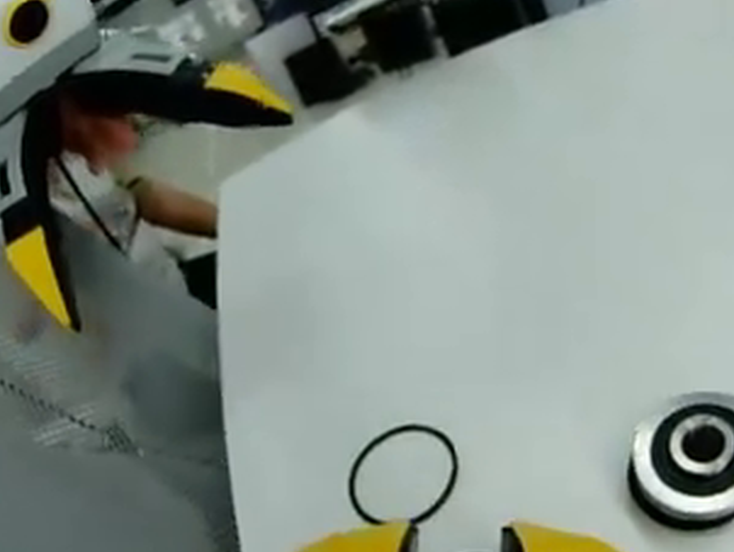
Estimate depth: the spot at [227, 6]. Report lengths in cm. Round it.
It's roughly 432 cm from the lens.
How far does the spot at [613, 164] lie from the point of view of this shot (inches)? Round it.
That's 11 in.
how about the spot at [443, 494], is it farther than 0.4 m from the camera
No.
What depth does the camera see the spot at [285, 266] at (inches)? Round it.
The camera is 14 in from the spot at [285, 266].
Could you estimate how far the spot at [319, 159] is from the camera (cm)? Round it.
Its depth is about 48 cm.
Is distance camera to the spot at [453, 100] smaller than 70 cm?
Yes.
